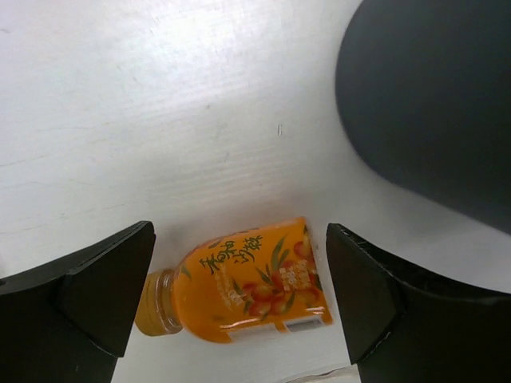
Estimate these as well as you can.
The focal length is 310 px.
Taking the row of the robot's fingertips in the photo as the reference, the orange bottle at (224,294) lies below it.
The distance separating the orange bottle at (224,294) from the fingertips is 3.5 cm.
